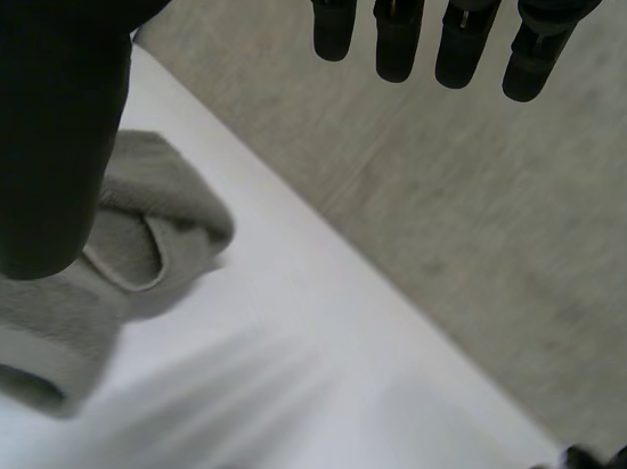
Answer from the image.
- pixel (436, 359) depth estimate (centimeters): 63
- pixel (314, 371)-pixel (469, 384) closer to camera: pixel (314, 371)
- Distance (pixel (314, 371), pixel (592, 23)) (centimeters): 60
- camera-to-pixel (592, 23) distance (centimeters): 61
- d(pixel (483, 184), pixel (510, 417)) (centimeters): 34
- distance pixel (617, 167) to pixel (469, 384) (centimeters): 36
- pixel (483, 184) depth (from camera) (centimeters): 69
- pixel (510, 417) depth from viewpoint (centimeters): 64
